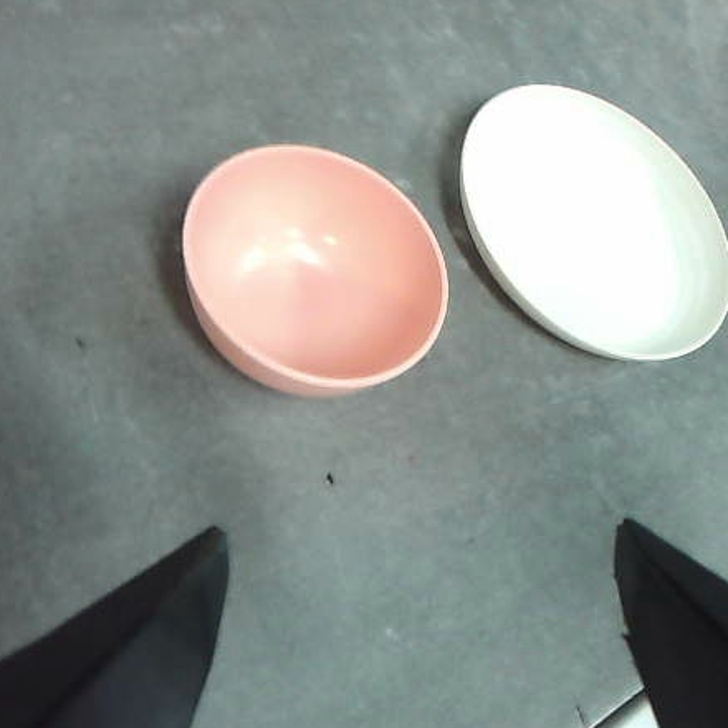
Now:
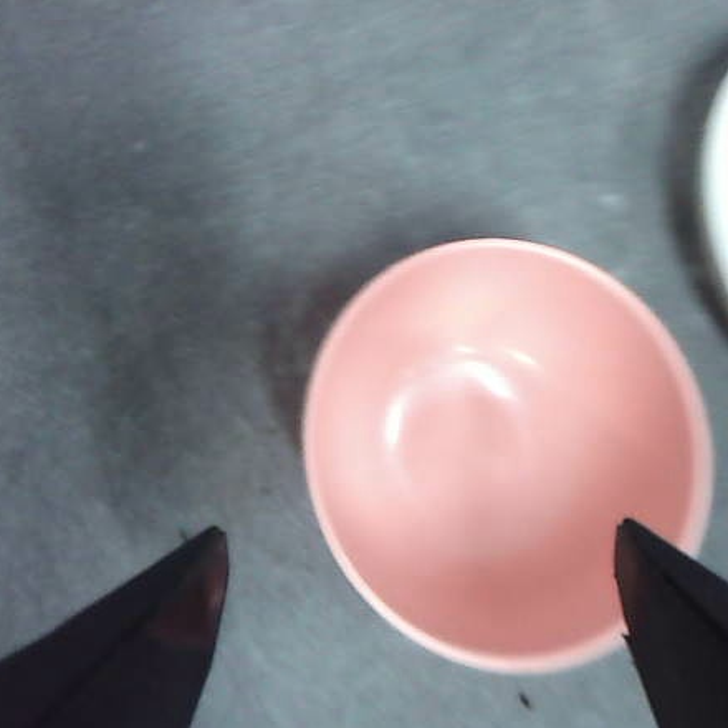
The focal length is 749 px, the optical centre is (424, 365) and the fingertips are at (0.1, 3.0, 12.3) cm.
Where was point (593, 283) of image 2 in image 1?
[382, 188]
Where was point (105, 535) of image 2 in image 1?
[19, 333]
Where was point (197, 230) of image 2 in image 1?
[106, 154]
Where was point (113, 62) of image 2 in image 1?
[54, 46]
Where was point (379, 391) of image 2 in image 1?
[233, 246]
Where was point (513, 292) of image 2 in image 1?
[328, 191]
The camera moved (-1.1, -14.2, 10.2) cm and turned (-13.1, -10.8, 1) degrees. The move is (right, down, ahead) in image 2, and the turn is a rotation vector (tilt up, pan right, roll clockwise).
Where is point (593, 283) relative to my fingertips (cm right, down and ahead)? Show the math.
Match in image 1: (382, 188)
Lens distortion: small
Corrected for the turn = (382, 188) rotated by (13.1, 10.8, -1) degrees = (522, -10)
Shift in y = -10 − 283 = -293 px
Pixels from centre = -10 − 365 = -375 px
Depth = (focal length × move down − pixels from centre × move ahead) ÷ shift = (749 × (-14.2) − (-375) × 10.2) ÷ (-293) = (-10635.8 − (-3825)) ÷ (-293) = -6810.8 ÷ (-293) = 23.2 cm
Right of the camera = (x − centre x) × depth ÷ focal length = (593 − 424) × 23.2 ÷ 749 = 5.2 cm
Down from the camera = (y − centre y) × depth ÷ focal length = (283 − 365) × 23.2 ÷ 749 = -2.5 cm
From the fingertips = (right, down, depth) − fingertips = (5.2, -2.5, 23.2) − (0.1, 3.0, 12.3) = (5.1, -5.5, 10.9) cm
Between the fingers? no
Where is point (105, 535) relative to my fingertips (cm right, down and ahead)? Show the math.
Match in image 1: (19, 333)
Lens distortion: small
Corrected for the turn = (19, 333) rotated by (13.1, 10.8, -1) degrees = (175, 172)
Shift in y = 172 − 535 = -363 px
Pixels from centre = 172 − 365 = -193 px
Depth = (focal length × move down − pixels from centre × move ahead) ÷ shift = (749 × (-14.2) − (-193) × 10.2) ÷ (-363) = (-10635.8 − (-1968.6)) ÷ (-363) = -8667.2 ÷ (-363) = 23.9 cm
Right of the camera = (x − centre x) × depth ÷ focal length = (105 − 424) × 23.9 ÷ 749 = -10.2 cm
Down from the camera = (y − centre y) × depth ÷ focal length = (535 − 365) × 23.9 ÷ 749 = 5.4 cm
From the fingertips = (right, down, depth) − fingertips = (-10.2, 5.4, 23.9) − (0.1, 3.0, 12.3) = (-10.3, 2.4, 11.6) cm
Between the fingers? no
